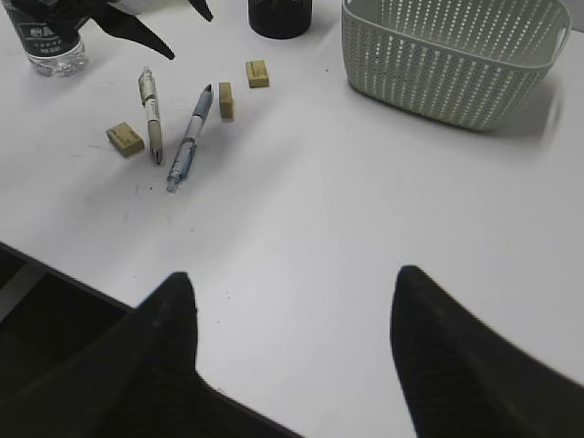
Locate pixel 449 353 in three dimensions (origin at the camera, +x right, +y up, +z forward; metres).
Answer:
(0.028, -0.024, 0.086)

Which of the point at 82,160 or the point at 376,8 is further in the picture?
the point at 376,8

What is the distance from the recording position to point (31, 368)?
108.0cm

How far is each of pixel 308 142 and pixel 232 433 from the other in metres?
0.695

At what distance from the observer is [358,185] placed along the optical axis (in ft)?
1.435

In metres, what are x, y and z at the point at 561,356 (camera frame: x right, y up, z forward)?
(0.191, -0.098, 0.344)

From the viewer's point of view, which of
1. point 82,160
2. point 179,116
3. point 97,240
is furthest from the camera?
point 179,116

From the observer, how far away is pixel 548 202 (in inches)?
16.85

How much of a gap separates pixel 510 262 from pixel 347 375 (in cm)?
16.6

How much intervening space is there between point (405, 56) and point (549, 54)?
140 millimetres

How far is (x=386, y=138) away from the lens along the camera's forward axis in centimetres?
47.4

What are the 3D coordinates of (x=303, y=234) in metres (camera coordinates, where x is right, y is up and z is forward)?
(0.010, -0.013, 0.404)

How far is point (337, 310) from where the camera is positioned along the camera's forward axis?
36.3 cm

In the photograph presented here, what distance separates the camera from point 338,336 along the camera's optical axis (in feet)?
1.152

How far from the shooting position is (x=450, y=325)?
90 millimetres

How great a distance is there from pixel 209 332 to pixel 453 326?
285mm

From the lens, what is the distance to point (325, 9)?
61.3 cm

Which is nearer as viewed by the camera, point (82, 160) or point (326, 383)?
point (326, 383)

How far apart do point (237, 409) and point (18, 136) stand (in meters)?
0.334

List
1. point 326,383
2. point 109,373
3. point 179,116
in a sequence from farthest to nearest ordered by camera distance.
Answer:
1. point 179,116
2. point 326,383
3. point 109,373

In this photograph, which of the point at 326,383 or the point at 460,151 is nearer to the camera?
the point at 326,383

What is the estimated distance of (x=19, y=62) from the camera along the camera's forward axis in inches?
21.04

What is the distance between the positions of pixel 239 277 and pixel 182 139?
166 millimetres
